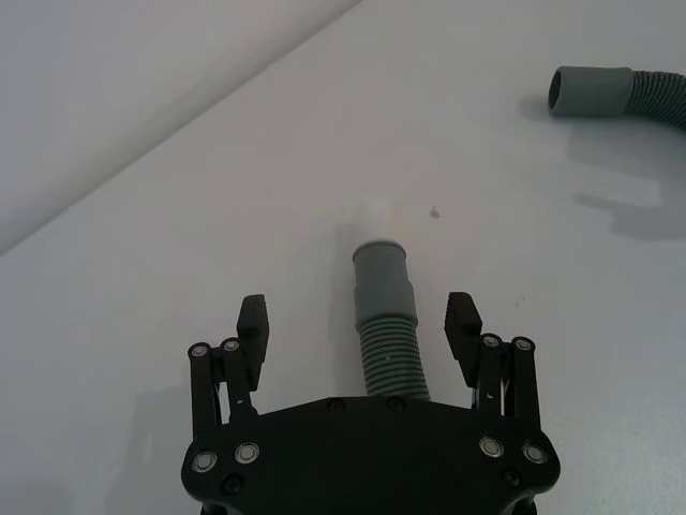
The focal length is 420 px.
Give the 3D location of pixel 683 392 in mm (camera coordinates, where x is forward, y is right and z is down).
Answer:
(170, 139, 54)

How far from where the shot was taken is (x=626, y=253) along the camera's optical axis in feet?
0.683

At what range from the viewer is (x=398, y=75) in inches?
12.07

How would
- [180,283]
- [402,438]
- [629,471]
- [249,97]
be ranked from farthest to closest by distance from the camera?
[249,97], [180,283], [629,471], [402,438]

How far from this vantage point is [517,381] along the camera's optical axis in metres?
0.128

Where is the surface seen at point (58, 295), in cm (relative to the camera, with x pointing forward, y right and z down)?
(22.2, -15.1, 1.9)

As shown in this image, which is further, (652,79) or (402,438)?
(652,79)

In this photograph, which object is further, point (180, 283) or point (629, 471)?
point (180, 283)

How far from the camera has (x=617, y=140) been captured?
26.2 centimetres

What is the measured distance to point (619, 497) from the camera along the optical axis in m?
0.154

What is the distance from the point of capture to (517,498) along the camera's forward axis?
0.086 metres

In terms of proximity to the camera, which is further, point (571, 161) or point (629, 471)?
point (571, 161)

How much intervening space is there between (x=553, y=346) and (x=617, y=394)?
0.030m

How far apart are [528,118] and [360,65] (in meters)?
0.128

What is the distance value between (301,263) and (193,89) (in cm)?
18.2

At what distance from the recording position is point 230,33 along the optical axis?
319 millimetres

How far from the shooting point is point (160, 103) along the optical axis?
30.0 centimetres

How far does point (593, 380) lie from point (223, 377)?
0.151 m

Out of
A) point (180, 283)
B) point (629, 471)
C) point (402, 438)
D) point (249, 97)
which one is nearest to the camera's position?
point (402, 438)

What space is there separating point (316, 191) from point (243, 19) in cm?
17.3

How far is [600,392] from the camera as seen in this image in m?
0.174

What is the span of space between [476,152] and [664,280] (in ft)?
0.387

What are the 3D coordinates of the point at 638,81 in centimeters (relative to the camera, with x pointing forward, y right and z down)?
(25.3, 17.9, -10.8)
